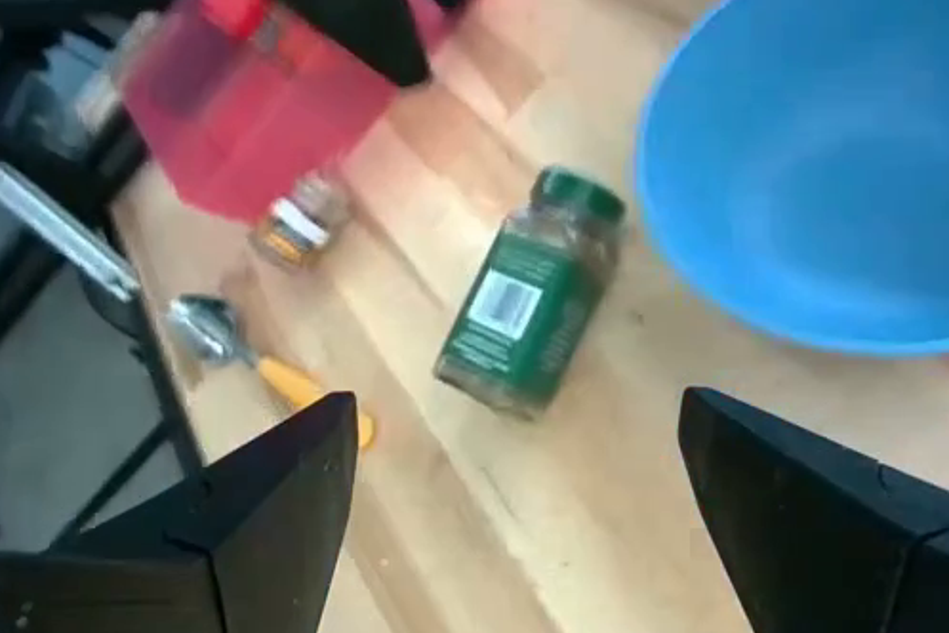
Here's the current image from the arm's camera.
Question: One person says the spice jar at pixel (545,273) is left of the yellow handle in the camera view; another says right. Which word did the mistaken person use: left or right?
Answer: left

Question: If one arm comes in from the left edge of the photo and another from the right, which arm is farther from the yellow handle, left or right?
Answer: right

